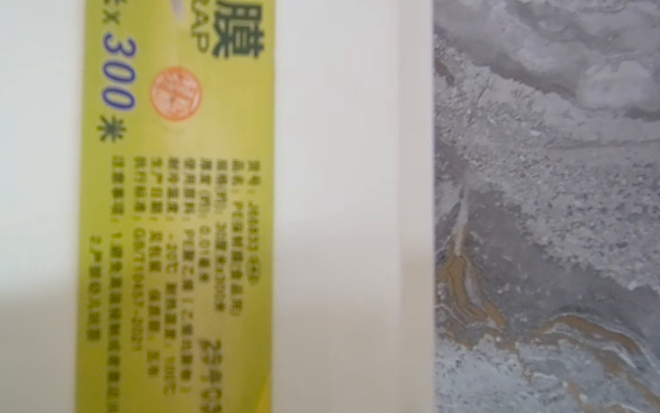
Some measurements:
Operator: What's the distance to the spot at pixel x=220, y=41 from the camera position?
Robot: 6.9 cm
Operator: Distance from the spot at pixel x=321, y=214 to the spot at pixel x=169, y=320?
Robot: 2.9 cm
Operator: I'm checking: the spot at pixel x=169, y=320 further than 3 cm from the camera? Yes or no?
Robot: yes
